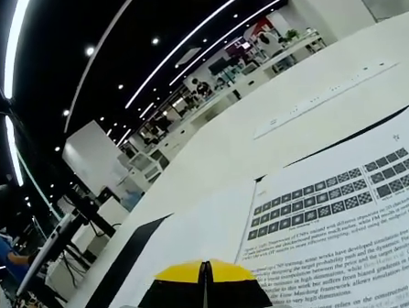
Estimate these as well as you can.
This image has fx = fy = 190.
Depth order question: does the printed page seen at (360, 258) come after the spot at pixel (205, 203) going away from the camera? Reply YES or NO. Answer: NO
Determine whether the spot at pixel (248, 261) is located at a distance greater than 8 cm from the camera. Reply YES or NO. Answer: YES
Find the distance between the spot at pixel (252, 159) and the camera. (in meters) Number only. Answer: 0.265
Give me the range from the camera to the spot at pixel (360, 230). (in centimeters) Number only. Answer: 7.1
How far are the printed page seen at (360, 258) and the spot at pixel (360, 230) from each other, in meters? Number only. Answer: 0.016
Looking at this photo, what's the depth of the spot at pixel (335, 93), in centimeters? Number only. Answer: 24.0
